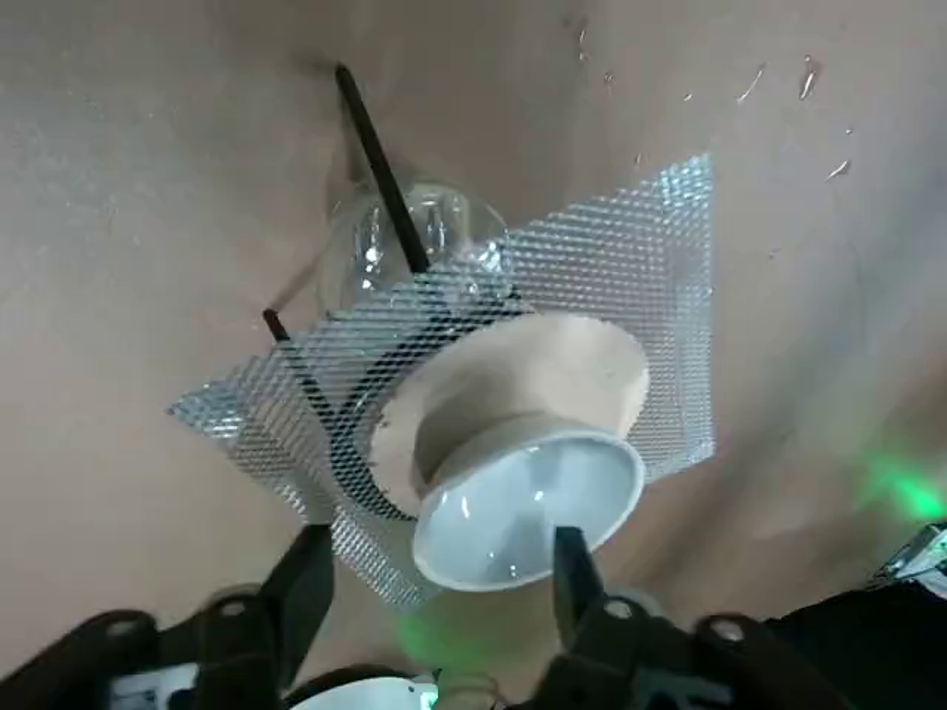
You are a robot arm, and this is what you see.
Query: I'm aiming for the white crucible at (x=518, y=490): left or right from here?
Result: right
